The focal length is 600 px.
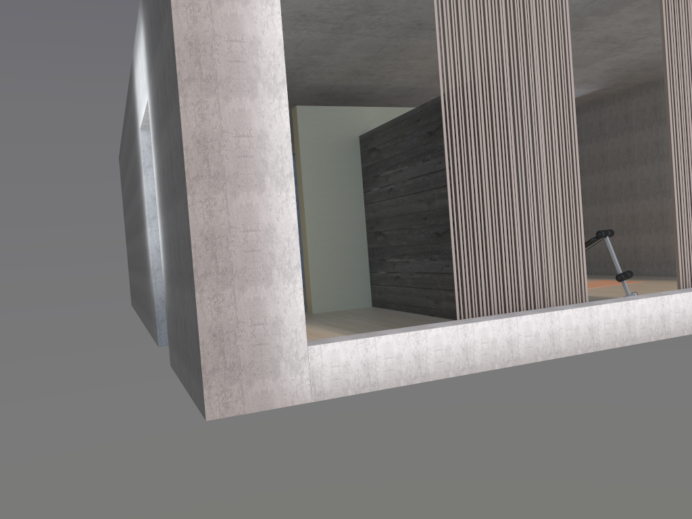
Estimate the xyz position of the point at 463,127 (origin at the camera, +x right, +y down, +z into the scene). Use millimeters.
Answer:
(768, -866, 3927)

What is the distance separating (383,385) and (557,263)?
5.34 feet

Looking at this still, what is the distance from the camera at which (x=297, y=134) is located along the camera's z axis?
7240 millimetres

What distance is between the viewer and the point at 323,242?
24.0ft

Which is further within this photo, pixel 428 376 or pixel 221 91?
pixel 428 376

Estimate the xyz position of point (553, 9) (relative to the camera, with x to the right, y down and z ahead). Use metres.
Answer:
(1.46, -1.76, 4.21)

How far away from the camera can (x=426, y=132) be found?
597cm

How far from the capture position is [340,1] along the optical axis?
4832mm

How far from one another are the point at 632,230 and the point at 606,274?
879 mm

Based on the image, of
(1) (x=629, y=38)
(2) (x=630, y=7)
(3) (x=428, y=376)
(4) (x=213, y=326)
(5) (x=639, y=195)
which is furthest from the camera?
(5) (x=639, y=195)

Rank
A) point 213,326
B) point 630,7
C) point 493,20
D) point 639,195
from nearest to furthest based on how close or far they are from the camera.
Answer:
point 213,326, point 493,20, point 630,7, point 639,195

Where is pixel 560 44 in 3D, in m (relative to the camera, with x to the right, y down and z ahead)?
(1.51, -1.51, 4.23)

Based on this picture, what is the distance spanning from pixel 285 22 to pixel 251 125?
7.98ft

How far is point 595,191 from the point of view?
959 cm

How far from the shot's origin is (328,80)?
23.4ft

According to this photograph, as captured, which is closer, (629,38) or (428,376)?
(428,376)

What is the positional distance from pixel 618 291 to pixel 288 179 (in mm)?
5305

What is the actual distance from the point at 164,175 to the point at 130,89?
10.1 feet

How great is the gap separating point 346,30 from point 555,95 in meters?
2.17

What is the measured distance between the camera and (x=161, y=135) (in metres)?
3.95

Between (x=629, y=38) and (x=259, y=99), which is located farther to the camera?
(x=629, y=38)

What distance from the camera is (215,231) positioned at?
10.2 feet

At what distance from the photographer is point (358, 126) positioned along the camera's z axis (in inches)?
295
